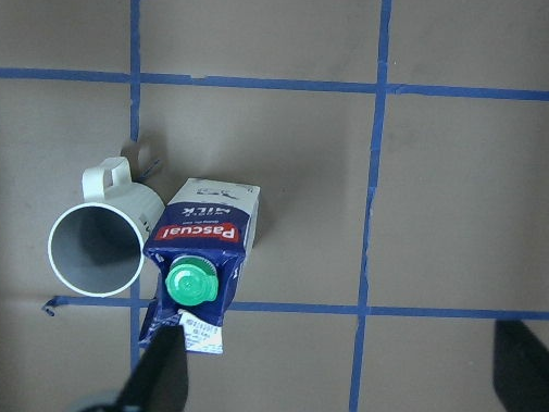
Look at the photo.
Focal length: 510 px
Operator: Relative to my gripper, is the cup on the left or the right?
Robot: left
Operator: The cup is how far from the camera?
Robot: 0.506 m
